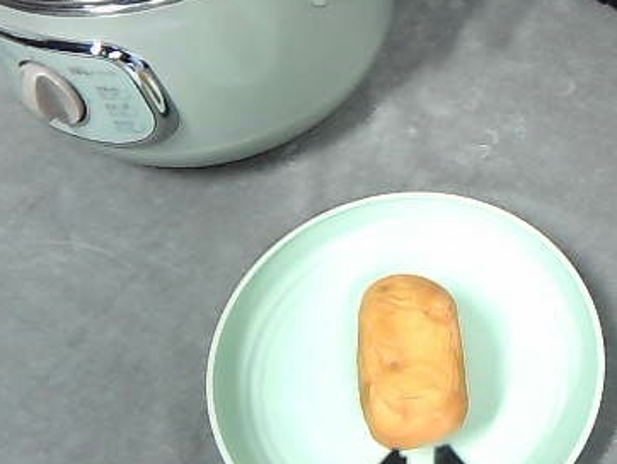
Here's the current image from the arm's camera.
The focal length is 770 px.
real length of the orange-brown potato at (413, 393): 8 cm
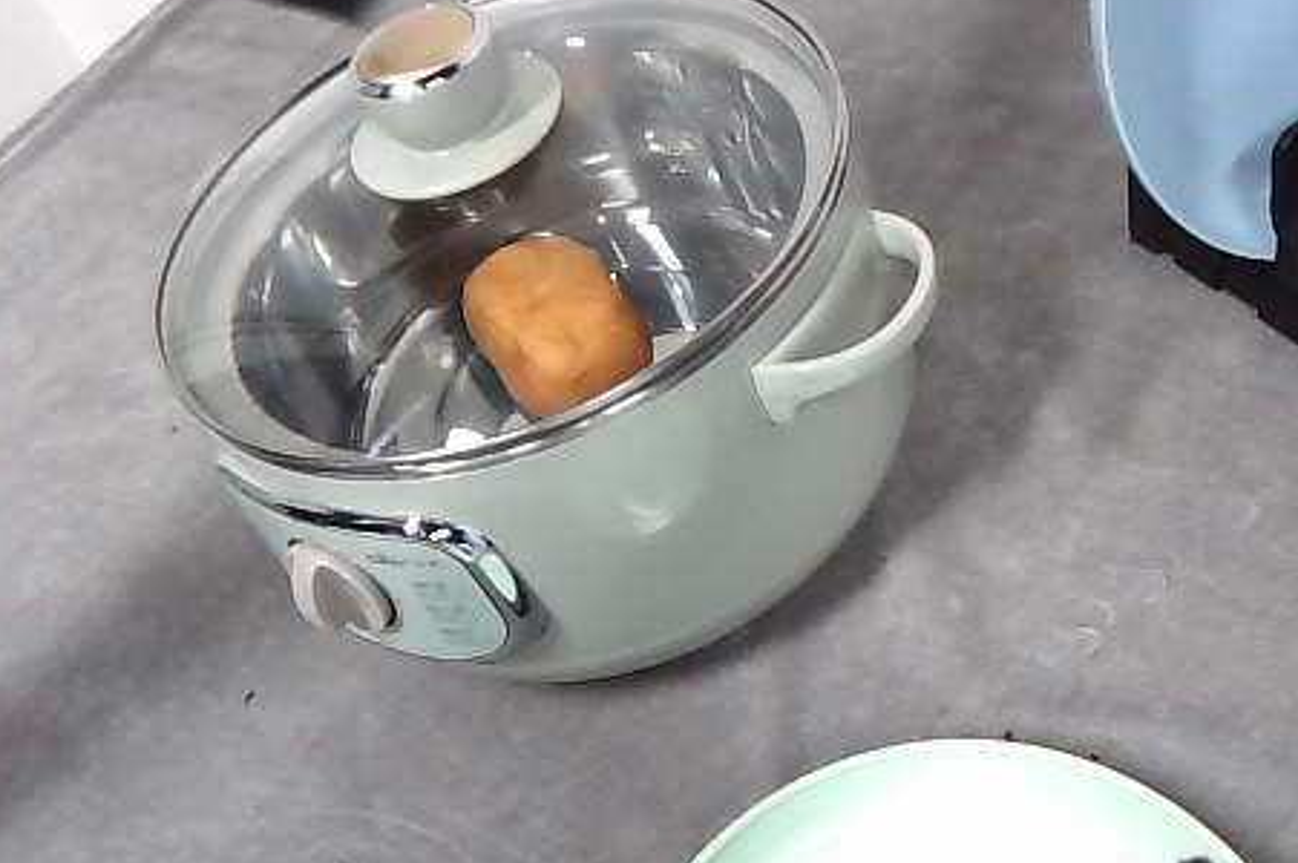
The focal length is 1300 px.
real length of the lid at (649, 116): 24 cm
